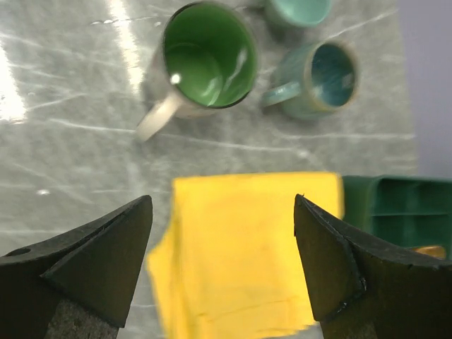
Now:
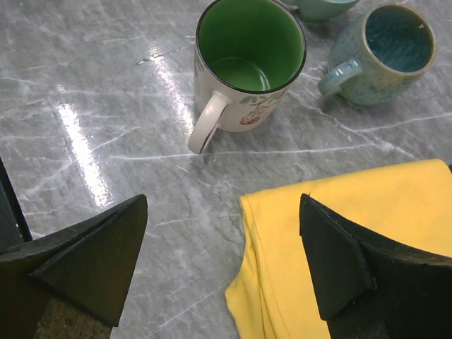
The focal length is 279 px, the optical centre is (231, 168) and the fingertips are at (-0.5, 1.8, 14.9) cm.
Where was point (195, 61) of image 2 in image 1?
[157, 57]
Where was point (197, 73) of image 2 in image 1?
[156, 68]
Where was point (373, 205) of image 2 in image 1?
[279, 201]
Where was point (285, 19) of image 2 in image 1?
[247, 39]
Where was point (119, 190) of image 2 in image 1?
[57, 154]
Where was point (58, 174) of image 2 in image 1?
out of view
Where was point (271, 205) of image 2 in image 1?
[199, 191]
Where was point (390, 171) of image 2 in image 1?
[298, 176]
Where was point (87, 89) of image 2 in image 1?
[29, 38]
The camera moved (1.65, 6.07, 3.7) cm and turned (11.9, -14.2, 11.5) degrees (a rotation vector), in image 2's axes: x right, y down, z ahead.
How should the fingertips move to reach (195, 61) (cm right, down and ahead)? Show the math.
Match in image 1: (157, 57)
Lens distortion: small
With the camera's turn undone = (157, 57) rotated by (-11.9, 14.2, -11.5) degrees = (216, 131)
Shift in y = 131 - 61 = 70 px
Pixels from centre = 131 - 168 = -37 px
Depth = (focal length * move down - pixels from centre * move ahead) / shift = (279 * 6.07 - (-37) * 3.7) / 70 = (1693.53 - (-136.9)) / 70 = 1830.43 / 70 = 26.1 cm
Right of the camera = (x - centre x) * depth / focal length = (195 - 231) * 26.1 / 279 = -3.4 cm
Down from the camera = (y - centre y) * depth / focal length = (61 - 168) * 26.1 / 279 = -10.0 cm
Offset = (right, down, depth) - fingertips = (-3.4, -10.0, 26.1) - (-0.5, 1.8, 14.9) = (-2.9, -11.8, 11.2) cm
Would the fingertips close on that exact spot? no
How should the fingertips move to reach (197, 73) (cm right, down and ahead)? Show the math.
Match in image 1: (156, 68)
Lens distortion: small
With the camera's turn undone = (156, 68) rotated by (-11.9, 14.2, -11.5) degrees = (217, 141)
Shift in y = 141 - 73 = 68 px
Pixels from centre = 141 - 168 = -27 px
Depth = (focal length * move down - pixels from centre * move ahead) / shift = (279 * 6.07 - (-27) * 3.7) / 68 = (1693.53 - (-99.9)) / 68 = 1793.43 / 68 = 26.4 cm
Right of the camera = (x - centre x) * depth / focal length = (197 - 231) * 26.4 / 279 = -3.2 cm
Down from the camera = (y - centre y) * depth / focal length = (73 - 168) * 26.4 / 279 = -9.0 cm
Offset = (right, down, depth) - fingertips = (-3.2, -9.0, 26.4) - (-0.5, 1.8, 14.9) = (-2.7, -10.8, 11.5) cm
Would the fingertips close on that exact spot? no
